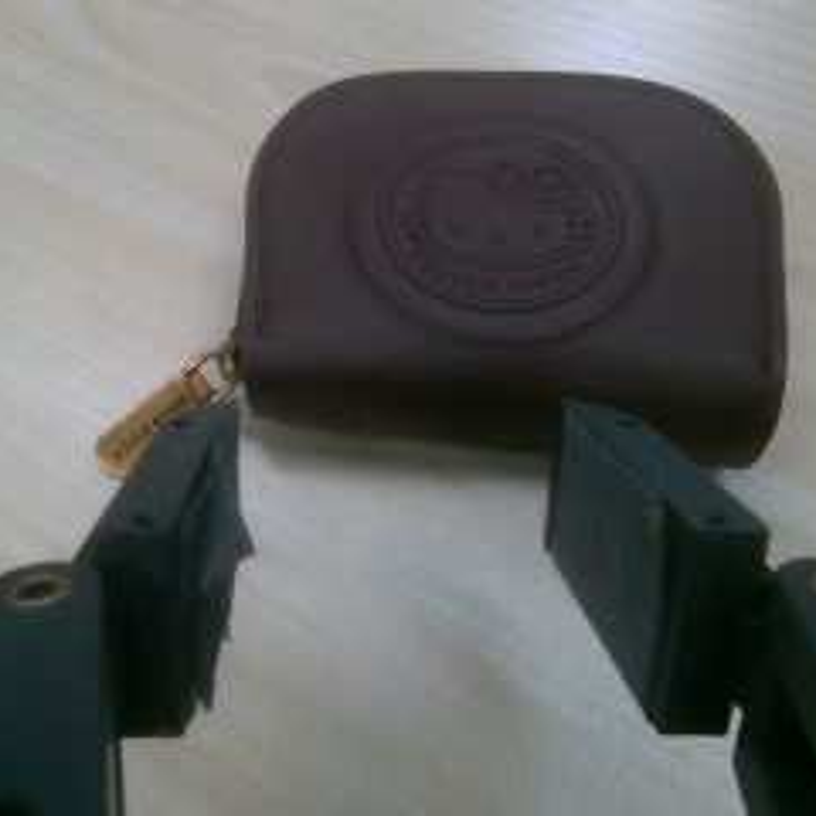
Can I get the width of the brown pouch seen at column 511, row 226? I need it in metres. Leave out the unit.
0.102
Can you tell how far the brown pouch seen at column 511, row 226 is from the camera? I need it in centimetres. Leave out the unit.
14.5
